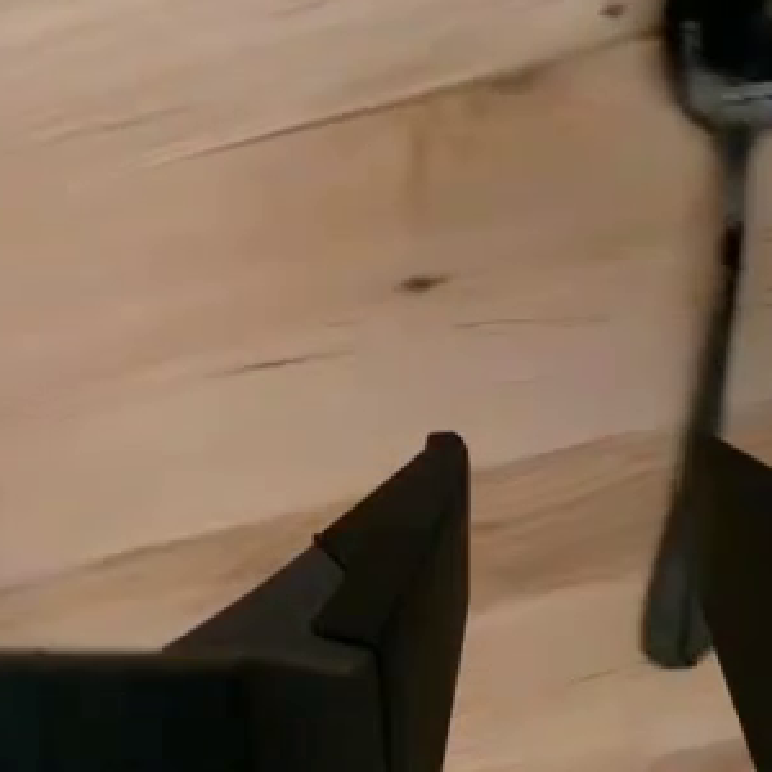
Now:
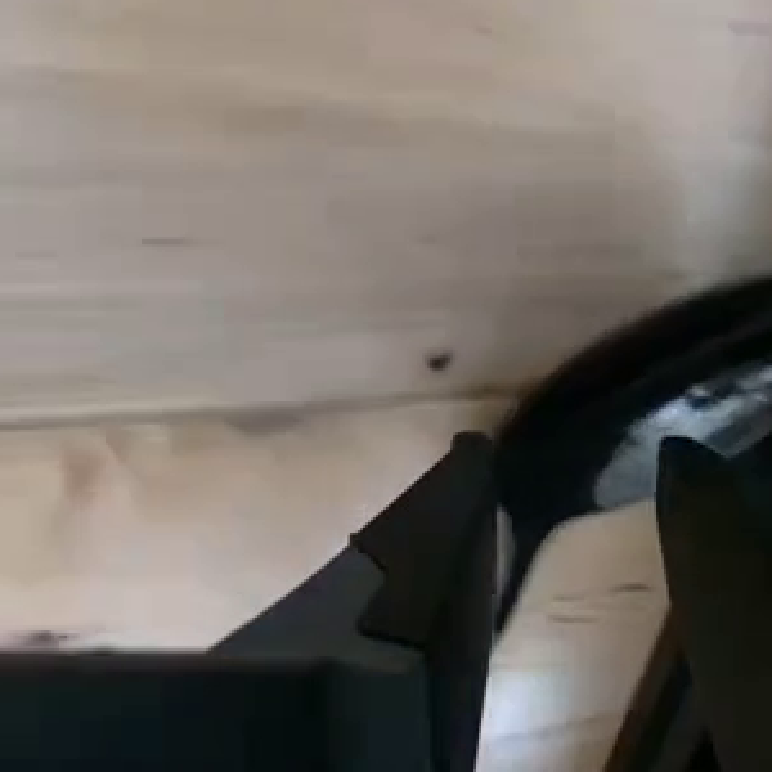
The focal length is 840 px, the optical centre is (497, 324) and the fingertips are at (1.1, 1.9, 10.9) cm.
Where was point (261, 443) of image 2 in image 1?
[516, 101]
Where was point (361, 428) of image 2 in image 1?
[574, 79]
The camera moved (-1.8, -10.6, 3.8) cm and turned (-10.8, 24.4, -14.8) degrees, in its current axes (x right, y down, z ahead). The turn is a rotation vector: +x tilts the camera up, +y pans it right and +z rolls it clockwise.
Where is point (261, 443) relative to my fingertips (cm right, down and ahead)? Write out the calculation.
In image 1: (516, 101)
Lens distortion: small
With the camera's turn undone = (516, 101) rotated by (10.8, -24.4, 14.8) degrees = (220, -140)
Disparity in y = -140 - 443 = -583 px
Pixels from centre = -140 - 324 = -464 px
Depth = (focal length * move down - pixels from centre * move ahead) / disparity = (840 * (-10.6) - (-464) * 3.8) / (-583) = (-8904 - (-1763.2)) / (-583) = -7140.8 / (-583) = 12.2 cm
Right of the camera = (x - centre x) * depth / focal length = (261 - 497) * 12.2 / 840 = -3.4 cm
Down from the camera = (y - centre y) * depth / focal length = (443 - 324) * 12.2 / 840 = 1.7 cm
From the fingertips = (right, down, depth) - fingertips = (-3.4, 1.7, 12.2) - (1.1, 1.9, 10.9) = (-4.5, -0.2, 1.3) cm
Would closing now pinch that exact spot? maybe
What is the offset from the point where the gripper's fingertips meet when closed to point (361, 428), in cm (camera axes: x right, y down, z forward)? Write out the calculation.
In image 1: (574, 79)
Lens distortion: small
With the camera's turn undone = (574, 79) rotated by (10.8, -24.4, 14.8) degrees = (292, -136)
Disparity in y = -136 - 428 = -564 px
Pixels from centre = -136 - 324 = -460 px
Depth = (focal length * move down - pixels from centre * move ahead) / disparity = (840 * (-10.6) - (-460) * 3.8) / (-564) = (-8904 - (-1748)) / (-564) = -7156 / (-564) = 12.7 cm
Right of the camera = (x - centre x) * depth / focal length = (361 - 497) * 12.7 / 840 = -2.1 cm
Down from the camera = (y - centre y) * depth / focal length = (428 - 324) * 12.7 / 840 = 1.6 cm
From the fingertips = (right, down, depth) - fingertips = (-2.1, 1.6, 12.7) - (1.1, 1.9, 10.9) = (-3.2, -0.3, 1.8) cm
Would closing now pinch that exact spot? no
